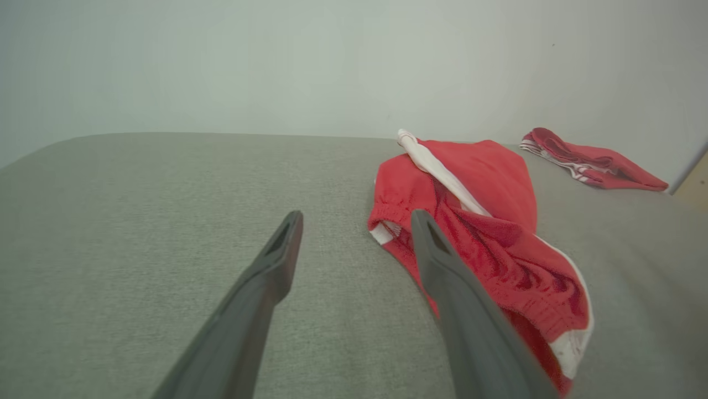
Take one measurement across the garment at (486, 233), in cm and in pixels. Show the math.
Physical span ≈ 21.2 cm
Edges: (390, 159), (592, 315)
Span in pixels = sqrt((592 - 390)^2 + (315 - 159)^2) = 255 px
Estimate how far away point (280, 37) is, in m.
0.52
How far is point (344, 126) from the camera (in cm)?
64.6
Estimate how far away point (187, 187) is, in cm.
28.5
